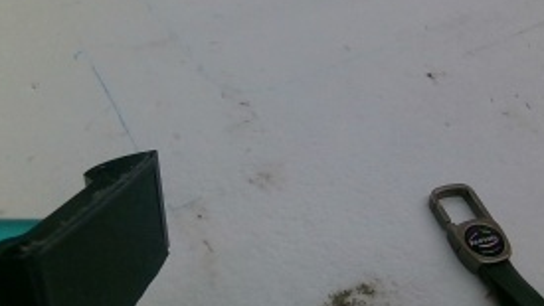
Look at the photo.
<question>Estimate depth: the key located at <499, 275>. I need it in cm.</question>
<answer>I'd estimate 15 centimetres.</answer>
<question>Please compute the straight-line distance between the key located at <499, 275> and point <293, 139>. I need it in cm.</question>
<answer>11 centimetres or so.</answer>
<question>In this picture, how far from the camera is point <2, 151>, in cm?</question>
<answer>22 centimetres, roughly.</answer>
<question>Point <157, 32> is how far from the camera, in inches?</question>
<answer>It's 12 inches away.</answer>
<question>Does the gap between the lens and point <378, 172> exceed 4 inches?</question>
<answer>Yes</answer>
